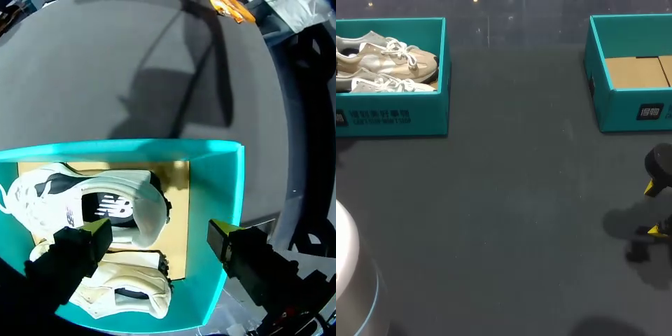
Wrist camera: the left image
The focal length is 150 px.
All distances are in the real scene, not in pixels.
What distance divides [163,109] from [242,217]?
0.887 ft

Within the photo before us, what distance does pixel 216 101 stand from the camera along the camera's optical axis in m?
0.250

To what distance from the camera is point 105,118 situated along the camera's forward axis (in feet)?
0.731

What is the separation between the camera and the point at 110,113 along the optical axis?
22.3cm

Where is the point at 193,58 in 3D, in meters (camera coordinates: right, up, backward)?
(0.052, 0.220, -0.235)

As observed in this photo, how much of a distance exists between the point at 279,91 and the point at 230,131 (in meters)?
0.232

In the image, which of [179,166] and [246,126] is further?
[246,126]

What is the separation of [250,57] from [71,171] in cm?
47.3

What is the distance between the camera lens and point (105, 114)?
8.74 inches

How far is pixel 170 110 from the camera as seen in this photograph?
0.239 meters

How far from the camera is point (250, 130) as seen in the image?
266 millimetres

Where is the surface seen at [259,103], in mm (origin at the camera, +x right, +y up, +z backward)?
(208, 146, -266)

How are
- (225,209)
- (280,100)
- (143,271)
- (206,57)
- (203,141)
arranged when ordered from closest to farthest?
(203,141), (225,209), (143,271), (206,57), (280,100)

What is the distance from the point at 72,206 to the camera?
12.8cm

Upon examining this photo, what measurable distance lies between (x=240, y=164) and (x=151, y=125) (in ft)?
0.544

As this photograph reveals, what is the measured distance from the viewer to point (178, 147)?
103mm

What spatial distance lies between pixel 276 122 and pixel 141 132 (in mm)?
318

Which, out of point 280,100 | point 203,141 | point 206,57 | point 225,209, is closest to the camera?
point 203,141

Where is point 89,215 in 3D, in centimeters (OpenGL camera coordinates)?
(-11.0, -6.6, -17.9)

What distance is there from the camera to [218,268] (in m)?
0.133

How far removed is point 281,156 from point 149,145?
35.2 centimetres

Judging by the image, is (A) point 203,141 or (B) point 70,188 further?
(B) point 70,188

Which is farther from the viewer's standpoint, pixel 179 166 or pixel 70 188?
pixel 179 166
